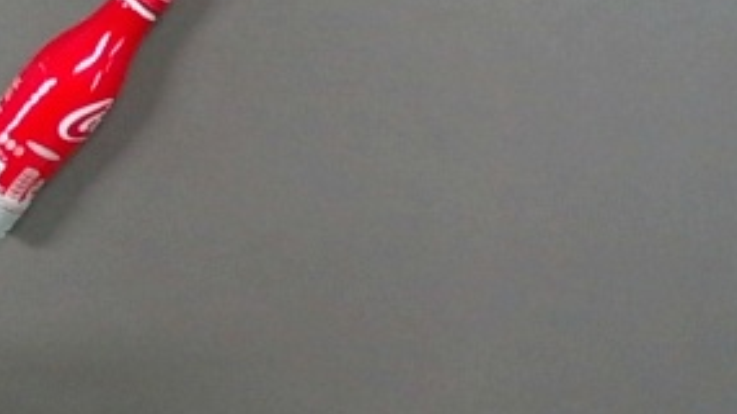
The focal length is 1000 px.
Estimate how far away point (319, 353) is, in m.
0.618
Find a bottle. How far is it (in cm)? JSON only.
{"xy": [63, 91], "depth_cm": 55.5}
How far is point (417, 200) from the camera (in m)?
0.608
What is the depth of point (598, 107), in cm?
60.2
